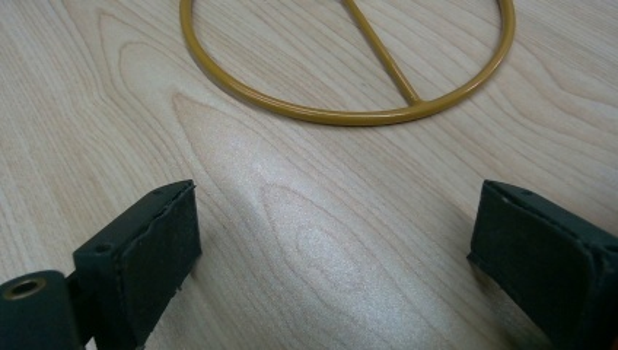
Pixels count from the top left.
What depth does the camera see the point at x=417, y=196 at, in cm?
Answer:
roughly 10.7 cm
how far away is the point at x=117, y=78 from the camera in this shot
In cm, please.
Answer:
roughly 13.4 cm
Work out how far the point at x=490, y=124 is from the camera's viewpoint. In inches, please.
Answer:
roughly 4.8 in
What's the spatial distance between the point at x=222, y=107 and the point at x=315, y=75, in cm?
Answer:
roughly 4.1 cm
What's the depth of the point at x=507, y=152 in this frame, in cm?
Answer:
roughly 11.5 cm
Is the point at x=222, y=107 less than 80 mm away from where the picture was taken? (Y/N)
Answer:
N
